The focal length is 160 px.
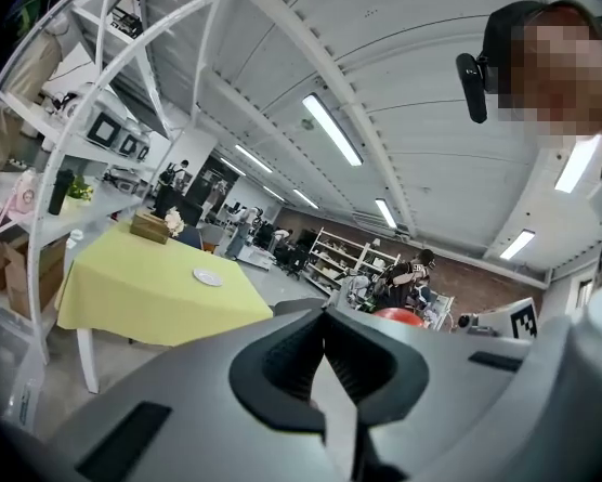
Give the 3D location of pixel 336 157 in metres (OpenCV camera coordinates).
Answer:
(0.688, -1.679, 2.987)

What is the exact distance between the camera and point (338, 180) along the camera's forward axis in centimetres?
387.2

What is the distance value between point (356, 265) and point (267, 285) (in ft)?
8.46

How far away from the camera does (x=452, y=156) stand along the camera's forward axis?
142.2cm

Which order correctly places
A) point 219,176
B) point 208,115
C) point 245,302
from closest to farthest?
point 245,302 → point 208,115 → point 219,176

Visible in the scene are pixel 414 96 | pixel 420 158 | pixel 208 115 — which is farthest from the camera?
pixel 208 115

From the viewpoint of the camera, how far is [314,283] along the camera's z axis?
5249mm

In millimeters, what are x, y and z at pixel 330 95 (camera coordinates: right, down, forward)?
(346, -1881, 1641)

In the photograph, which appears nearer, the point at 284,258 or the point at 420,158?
the point at 420,158

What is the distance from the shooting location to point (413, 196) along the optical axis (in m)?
2.74

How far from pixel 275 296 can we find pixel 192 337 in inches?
111.13

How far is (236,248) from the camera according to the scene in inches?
148.32

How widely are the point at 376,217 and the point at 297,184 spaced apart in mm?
2733

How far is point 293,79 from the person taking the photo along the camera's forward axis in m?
1.62

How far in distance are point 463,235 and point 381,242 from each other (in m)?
2.23

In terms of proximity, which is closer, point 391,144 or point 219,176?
point 391,144

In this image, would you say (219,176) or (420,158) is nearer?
(420,158)

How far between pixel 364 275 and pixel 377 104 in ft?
13.27

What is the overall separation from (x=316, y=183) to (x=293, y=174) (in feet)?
2.77

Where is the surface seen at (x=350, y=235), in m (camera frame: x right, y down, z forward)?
(1.544, -0.161, 4.982)

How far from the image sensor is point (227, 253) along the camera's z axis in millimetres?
3754

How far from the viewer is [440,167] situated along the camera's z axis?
67.21 inches

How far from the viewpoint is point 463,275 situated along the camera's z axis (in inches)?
116.35
